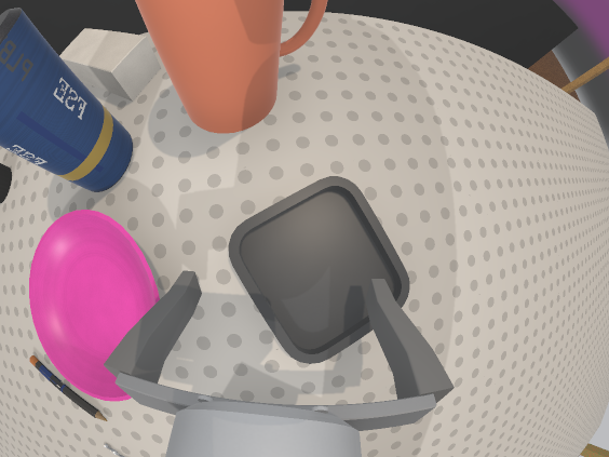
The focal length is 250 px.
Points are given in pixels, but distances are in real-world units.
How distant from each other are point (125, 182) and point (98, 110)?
58 millimetres

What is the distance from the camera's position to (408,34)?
0.20 meters

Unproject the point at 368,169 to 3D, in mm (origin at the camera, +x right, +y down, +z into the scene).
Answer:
(45, -41, 168)

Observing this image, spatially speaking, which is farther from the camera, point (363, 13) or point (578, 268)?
point (363, 13)

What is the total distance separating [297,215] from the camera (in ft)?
0.51

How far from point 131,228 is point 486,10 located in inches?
31.15

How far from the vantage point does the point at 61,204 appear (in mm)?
134

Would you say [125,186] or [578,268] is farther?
[578,268]

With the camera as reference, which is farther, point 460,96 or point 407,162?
point 460,96

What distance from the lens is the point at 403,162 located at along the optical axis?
17.3cm

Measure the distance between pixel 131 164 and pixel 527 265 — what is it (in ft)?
1.17

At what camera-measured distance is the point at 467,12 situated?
1.160 feet

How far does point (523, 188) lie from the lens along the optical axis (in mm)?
192

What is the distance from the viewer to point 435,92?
7.48 inches

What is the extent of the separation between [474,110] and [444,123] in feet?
0.19

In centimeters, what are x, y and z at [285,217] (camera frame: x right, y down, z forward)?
(-1.1, -0.7, 15.3)

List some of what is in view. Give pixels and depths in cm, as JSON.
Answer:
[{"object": "pencil", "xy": [78, 398], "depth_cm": 10.9}, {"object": "block", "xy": [112, 61], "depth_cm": 11.4}, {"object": "tray", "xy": [316, 267], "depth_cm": 15.1}, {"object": "bowl", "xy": [88, 297], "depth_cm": 12.6}, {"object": "mug", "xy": [222, 35], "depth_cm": 7.7}, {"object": "can", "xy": [64, 119], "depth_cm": 7.3}]

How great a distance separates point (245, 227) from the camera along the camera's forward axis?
0.459ft
